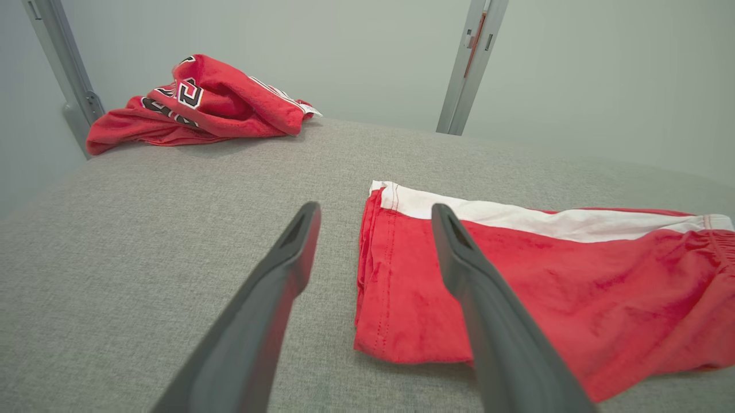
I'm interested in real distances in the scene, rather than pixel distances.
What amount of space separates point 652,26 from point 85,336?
1.032 meters

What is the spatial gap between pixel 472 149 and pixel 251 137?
12.33 inches

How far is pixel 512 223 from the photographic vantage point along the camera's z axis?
0.825 feet

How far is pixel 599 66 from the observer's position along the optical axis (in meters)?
0.647

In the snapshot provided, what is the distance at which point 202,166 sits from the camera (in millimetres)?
304

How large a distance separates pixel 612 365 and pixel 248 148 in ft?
1.243

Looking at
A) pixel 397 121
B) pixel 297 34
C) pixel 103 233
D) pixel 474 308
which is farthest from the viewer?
pixel 397 121

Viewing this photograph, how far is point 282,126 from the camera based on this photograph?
1.146 feet

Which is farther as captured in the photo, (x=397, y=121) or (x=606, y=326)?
(x=397, y=121)

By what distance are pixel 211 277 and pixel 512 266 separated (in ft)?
0.748

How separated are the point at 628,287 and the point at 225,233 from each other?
1.034 feet

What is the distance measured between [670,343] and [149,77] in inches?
41.20

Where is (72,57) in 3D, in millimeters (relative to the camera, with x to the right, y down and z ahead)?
(-756, -356, 673)

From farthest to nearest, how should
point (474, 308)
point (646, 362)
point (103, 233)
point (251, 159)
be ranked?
point (251, 159)
point (103, 233)
point (646, 362)
point (474, 308)

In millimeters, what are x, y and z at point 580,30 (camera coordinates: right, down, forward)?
(481, -373, 609)

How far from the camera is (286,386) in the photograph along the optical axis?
0.157 metres

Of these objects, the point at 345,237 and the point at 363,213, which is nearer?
the point at 345,237

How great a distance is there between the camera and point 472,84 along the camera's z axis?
69.6 centimetres

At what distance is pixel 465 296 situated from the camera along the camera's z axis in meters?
0.076

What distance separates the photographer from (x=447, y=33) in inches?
24.95

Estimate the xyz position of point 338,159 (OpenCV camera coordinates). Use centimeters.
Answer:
(-3.4, -4.5, 33.9)

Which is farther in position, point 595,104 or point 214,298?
point 595,104

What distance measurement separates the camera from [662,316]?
174 millimetres
